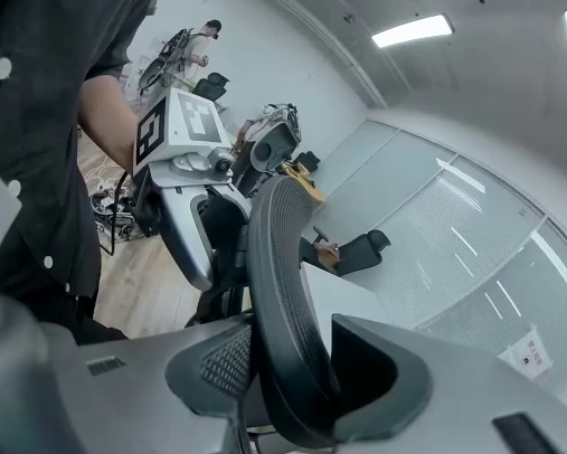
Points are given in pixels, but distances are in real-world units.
The direct distance between pixel column 358, row 302 and pixel column 372, row 152 works out to two hundred forty-six centimetres.
The direct distance between pixel column 281, row 101 and pixel column 393, row 285 works out to three hundred seventy-two centimetres.
The direct distance between pixel column 447, row 299 and pixel column 185, row 301 works out to two hundred six centimetres.
Pixel column 358, row 302 has a depth from the camera of one hundred twelve centimetres.
Measured from the camera, pixel column 393, row 285 is one hundred forty centimetres away.
Pixel column 447, row 299 appears at a camera distance of ninety-four centimetres.
